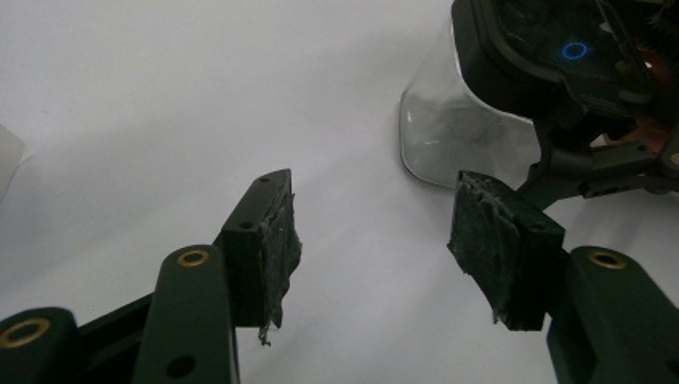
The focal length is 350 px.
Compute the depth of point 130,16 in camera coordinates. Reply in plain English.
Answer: About 0.197 m from the camera.
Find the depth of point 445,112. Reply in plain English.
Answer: Looks like 0.202 m.
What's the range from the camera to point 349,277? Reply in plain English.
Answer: About 0.158 m from the camera.
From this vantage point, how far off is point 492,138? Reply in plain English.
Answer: Around 0.219 m.
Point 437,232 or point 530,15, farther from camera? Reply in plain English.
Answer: Point 437,232, by depth.
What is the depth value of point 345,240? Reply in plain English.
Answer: 0.166 m.
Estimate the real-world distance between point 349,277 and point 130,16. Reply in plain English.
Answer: About 0.190 m.
